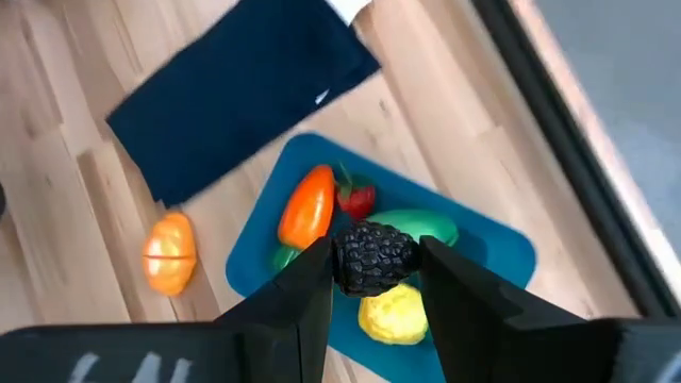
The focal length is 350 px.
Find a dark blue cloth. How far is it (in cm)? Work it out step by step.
Pixel: (235, 89)
Edges: (202, 36), (272, 139)
Apparent size = sqrt((272 - 202)**2 + (139 - 36)**2) = 125 px
True size ~ 11.8 cm
Depth = focal length * true size / apparent size = 350 * 11.8 / 125 = 33.0 cm
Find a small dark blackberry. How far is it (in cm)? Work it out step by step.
Pixel: (375, 256)
Edges: (376, 223), (376, 295)
Apparent size = 295 - 223 = 72 px
True size ~ 2.1 cm
Depth = focal length * true size / apparent size = 350 * 2.1 / 72 = 10.2 cm
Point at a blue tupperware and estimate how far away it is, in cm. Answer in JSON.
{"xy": [491, 243], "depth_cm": 27.2}
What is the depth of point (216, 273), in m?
0.316
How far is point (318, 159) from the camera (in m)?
0.276
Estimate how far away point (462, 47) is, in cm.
30.0
